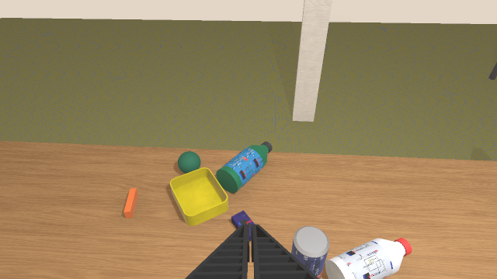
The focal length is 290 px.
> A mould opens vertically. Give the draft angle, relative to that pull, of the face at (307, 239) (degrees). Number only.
90
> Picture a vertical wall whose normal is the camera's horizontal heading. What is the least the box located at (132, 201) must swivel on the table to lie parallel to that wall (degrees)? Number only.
83
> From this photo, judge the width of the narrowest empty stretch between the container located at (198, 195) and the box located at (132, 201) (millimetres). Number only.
79
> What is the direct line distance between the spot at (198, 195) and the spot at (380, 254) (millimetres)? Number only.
391
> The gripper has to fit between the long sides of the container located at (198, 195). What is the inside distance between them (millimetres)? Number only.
94
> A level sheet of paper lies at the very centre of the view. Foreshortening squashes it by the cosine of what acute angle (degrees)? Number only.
53
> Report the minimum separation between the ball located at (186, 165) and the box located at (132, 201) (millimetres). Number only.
108
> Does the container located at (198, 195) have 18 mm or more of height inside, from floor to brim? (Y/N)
Y
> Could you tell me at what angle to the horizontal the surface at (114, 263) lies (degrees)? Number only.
0
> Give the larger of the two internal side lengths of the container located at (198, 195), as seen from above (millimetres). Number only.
120
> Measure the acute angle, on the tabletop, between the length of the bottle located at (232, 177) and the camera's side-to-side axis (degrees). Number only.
52
